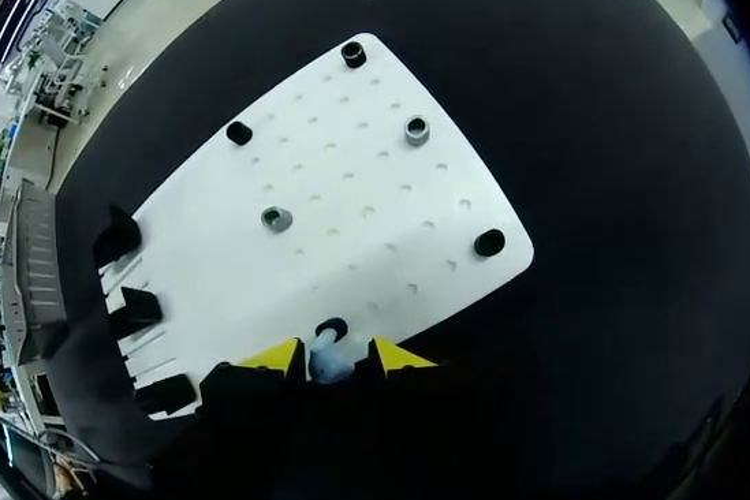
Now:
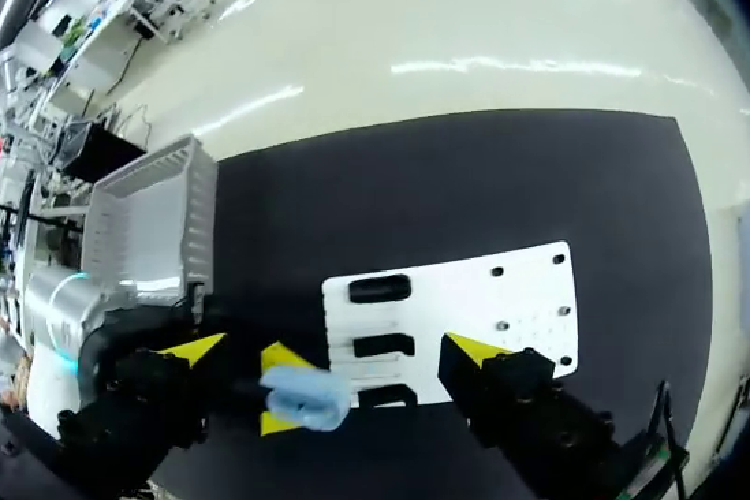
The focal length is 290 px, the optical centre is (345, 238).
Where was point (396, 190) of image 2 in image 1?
[142, 124]
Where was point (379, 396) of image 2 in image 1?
[148, 395]
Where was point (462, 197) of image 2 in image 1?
[199, 82]
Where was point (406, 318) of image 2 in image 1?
[156, 270]
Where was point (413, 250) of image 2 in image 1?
[154, 177]
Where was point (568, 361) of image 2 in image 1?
[493, 241]
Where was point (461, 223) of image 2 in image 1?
[198, 110]
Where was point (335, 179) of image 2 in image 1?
[106, 151]
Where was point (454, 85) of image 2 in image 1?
hidden
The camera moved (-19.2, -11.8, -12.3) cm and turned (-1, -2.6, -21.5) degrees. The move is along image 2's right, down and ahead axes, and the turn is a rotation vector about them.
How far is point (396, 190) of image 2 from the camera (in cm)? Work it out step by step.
In image 1: (142, 124)
Lens distortion: too large to triangulate
Depth ≈ 33.9 cm
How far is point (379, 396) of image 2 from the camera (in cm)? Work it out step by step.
In image 1: (148, 395)
Lens distortion: too large to triangulate
Depth ≈ 27.1 cm
